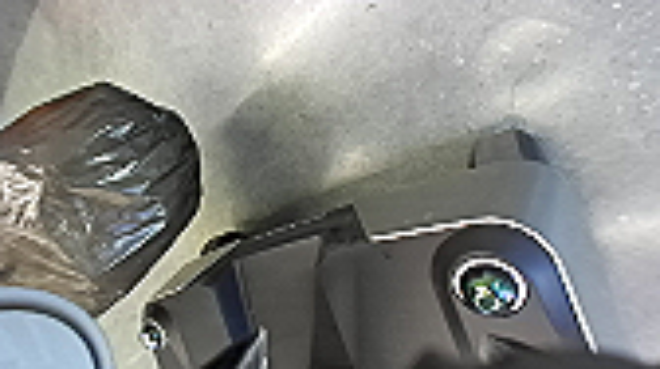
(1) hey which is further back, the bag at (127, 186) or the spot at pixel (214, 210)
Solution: the spot at pixel (214, 210)
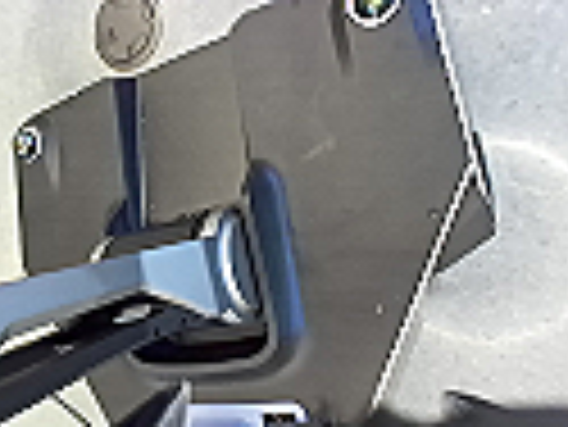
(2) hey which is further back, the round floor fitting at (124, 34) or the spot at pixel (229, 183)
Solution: the round floor fitting at (124, 34)
